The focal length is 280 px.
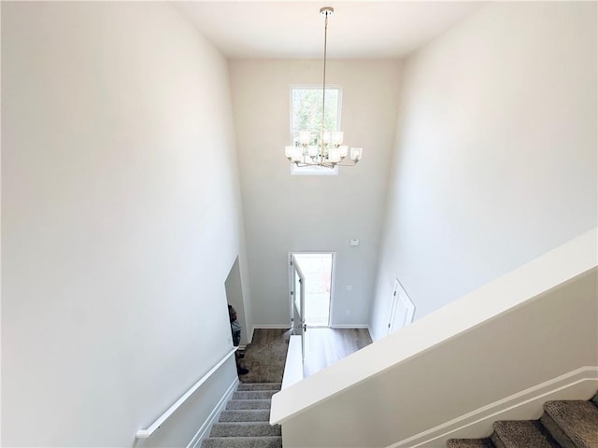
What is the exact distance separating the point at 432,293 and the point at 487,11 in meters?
2.78

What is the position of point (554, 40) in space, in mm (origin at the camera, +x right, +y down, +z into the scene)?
(1591, -1143, 1733)

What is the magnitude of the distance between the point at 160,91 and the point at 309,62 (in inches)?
113

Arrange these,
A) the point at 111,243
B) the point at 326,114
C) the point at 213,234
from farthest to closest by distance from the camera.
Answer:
the point at 326,114 → the point at 213,234 → the point at 111,243

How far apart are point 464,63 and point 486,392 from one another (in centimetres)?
280

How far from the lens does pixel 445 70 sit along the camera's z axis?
306cm

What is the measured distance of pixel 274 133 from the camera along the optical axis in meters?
4.65

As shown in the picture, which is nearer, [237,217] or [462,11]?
[462,11]

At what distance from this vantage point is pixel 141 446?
5.59 feet

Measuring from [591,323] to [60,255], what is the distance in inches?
84.6

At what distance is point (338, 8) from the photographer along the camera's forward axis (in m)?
2.62

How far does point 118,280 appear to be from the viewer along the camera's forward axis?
4.97 feet

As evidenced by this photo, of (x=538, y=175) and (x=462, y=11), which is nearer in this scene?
(x=538, y=175)

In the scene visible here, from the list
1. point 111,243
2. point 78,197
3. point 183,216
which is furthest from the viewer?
point 183,216

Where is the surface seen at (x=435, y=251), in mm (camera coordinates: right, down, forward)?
(1589, 320, 3232)

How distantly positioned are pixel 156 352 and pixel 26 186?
1393 mm

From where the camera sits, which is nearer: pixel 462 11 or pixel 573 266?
pixel 573 266

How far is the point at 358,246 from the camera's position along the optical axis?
5.54 meters

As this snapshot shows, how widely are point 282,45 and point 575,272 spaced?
3.78 m

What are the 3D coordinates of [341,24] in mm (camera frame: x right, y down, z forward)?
(457, -2143, 2992)

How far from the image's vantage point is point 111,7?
1.49 meters

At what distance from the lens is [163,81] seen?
2.13 metres

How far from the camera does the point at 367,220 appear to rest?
210 inches
